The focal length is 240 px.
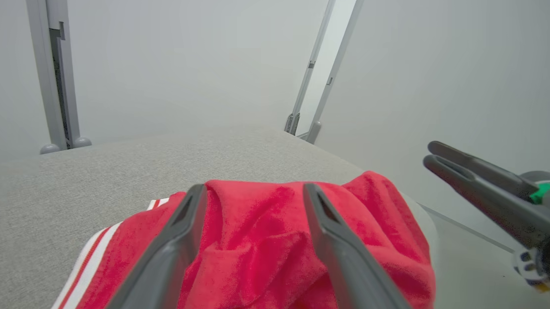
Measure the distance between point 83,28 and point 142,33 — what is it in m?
0.109

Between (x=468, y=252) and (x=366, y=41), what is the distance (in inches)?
30.76

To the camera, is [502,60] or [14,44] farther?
[502,60]

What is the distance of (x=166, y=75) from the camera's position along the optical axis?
1.844 feet

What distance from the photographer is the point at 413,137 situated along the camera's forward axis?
74.9cm

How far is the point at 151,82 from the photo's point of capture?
21.45 inches

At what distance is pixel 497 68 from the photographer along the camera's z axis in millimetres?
627

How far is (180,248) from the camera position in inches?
2.89

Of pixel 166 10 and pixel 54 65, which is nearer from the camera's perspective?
pixel 54 65

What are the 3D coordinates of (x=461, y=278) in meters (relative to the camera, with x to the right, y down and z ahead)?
(0.541, 0.360, 0.708)

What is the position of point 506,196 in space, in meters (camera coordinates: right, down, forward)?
(0.125, 0.023, 0.134)

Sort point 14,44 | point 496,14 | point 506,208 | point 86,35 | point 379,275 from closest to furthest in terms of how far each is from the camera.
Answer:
point 379,275 → point 506,208 → point 14,44 → point 86,35 → point 496,14

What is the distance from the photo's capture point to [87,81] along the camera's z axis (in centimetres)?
44.5

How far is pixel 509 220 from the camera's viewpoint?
127mm

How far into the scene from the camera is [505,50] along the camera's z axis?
61.3 cm

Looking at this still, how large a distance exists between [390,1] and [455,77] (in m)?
0.290

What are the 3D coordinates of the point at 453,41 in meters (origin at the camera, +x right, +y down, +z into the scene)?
(0.481, -0.307, 0.667)

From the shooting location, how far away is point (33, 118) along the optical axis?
0.393m

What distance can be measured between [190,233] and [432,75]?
32.33 inches

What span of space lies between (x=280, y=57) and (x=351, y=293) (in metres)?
0.833

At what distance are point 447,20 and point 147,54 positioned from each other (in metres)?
0.777

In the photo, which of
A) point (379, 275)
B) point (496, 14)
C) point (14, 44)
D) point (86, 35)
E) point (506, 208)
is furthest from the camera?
point (496, 14)

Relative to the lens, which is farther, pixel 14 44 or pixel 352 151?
pixel 352 151
